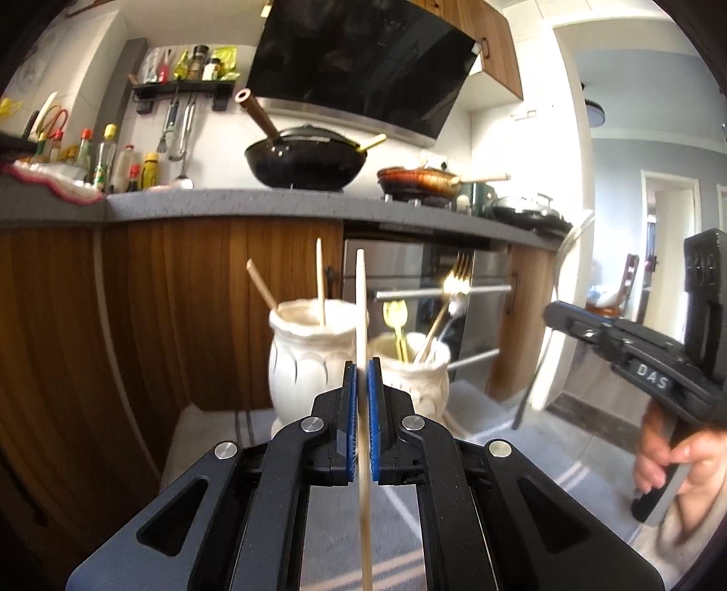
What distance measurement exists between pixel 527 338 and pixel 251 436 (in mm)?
1105

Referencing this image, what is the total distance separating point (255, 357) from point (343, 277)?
0.769 feet

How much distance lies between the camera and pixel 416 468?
0.215ft

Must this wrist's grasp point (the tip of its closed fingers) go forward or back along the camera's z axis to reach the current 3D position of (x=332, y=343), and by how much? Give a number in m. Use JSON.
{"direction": "forward", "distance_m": 0.077}

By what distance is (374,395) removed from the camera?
0.10 m

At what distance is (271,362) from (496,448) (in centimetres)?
19.7

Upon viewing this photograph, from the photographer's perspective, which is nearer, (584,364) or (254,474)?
(254,474)

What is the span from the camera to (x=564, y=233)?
2.760ft

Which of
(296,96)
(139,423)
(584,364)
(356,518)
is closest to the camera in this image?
(356,518)

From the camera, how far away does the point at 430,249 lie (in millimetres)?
650

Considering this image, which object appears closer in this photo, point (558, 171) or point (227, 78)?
point (227, 78)

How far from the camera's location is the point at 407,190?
2.927 ft

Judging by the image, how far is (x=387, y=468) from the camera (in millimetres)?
66

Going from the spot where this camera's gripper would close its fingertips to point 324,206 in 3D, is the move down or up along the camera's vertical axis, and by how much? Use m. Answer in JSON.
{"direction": "up", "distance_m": 0.200}

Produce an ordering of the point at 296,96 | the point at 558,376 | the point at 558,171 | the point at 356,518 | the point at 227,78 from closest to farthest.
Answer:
the point at 356,518
the point at 227,78
the point at 296,96
the point at 558,171
the point at 558,376

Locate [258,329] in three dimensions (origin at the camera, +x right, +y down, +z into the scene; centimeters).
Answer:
(-19.7, 5.5, 49.4)

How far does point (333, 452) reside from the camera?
0.233ft

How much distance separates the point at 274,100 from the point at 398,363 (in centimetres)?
103.2

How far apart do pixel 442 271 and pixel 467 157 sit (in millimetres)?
1094

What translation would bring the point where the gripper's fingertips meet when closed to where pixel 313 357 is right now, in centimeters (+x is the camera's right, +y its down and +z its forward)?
(-3.8, 0.8, 7.5)

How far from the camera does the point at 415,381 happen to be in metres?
0.23

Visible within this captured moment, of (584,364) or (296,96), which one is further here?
(584,364)

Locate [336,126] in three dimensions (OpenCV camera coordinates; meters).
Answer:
(-0.114, -0.733, 1.014)

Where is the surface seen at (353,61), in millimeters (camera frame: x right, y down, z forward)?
(-39, -900, 770)

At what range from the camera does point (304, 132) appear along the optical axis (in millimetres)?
590

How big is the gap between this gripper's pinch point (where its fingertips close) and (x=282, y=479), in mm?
78

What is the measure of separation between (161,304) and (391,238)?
486 millimetres
